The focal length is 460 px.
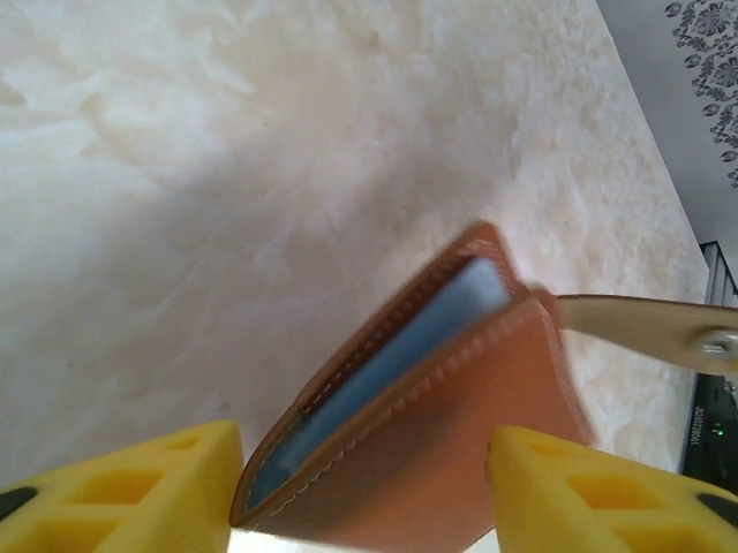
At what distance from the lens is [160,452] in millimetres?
76

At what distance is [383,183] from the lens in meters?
0.20

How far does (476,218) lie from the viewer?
0.770ft

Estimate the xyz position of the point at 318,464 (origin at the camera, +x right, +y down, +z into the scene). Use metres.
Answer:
(-0.008, 0.035, 0.086)

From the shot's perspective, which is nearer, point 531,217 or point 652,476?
point 652,476

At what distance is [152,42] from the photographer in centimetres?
14.0

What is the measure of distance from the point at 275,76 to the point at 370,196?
5.8cm

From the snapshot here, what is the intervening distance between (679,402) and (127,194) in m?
0.43

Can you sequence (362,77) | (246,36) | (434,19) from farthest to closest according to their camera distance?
(434,19) > (362,77) > (246,36)

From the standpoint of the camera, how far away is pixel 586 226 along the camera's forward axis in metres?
0.32

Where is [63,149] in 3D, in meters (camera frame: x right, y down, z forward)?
(-0.078, -0.034, 0.118)

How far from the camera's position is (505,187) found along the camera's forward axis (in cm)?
26.1

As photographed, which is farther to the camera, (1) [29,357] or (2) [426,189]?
(2) [426,189]

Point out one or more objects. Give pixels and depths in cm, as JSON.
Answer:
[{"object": "card holder", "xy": [427, 416], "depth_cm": 9.0}]

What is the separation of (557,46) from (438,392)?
1.229 feet

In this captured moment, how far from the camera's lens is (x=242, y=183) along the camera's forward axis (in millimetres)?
150

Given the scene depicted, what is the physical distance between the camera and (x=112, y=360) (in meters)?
0.12

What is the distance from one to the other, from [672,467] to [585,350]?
14.5 cm
